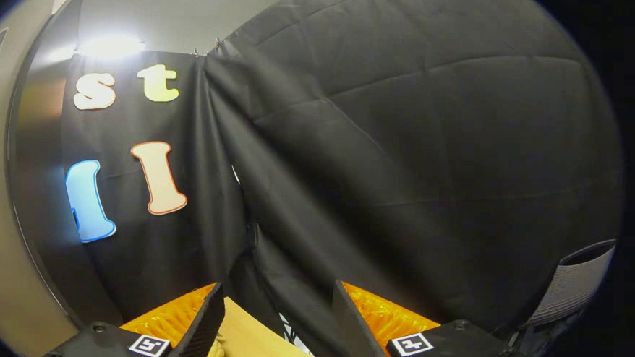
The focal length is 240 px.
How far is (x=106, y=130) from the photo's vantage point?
0.562 meters

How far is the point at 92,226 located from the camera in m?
0.431

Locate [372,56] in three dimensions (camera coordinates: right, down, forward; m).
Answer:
(0.175, -0.398, 0.568)

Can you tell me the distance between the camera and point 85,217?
419 millimetres

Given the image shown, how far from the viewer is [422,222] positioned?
567 mm

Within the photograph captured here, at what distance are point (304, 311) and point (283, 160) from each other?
2.235 feet

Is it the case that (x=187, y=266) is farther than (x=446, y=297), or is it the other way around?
(x=187, y=266)

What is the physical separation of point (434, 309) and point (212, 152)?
1.114 metres

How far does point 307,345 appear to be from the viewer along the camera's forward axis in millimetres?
785

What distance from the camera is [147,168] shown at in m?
0.679

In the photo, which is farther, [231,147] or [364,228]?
[231,147]

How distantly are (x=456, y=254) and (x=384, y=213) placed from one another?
0.841 feet

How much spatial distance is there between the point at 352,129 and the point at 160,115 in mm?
800

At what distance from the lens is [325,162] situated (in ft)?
2.282

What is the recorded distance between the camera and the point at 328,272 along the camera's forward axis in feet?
2.283

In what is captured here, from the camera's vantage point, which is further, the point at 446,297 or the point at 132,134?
the point at 132,134

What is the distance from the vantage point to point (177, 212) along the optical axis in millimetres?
744

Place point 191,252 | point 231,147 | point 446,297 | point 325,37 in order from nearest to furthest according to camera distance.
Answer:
point 446,297, point 325,37, point 191,252, point 231,147

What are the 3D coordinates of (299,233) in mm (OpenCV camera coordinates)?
(-59, 212, 757)

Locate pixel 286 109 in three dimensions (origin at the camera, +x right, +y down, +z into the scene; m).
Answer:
(-0.098, -0.269, 0.751)

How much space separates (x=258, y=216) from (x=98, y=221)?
2.035ft

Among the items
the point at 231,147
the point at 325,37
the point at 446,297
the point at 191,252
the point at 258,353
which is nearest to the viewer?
the point at 258,353

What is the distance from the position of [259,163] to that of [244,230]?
0.339m
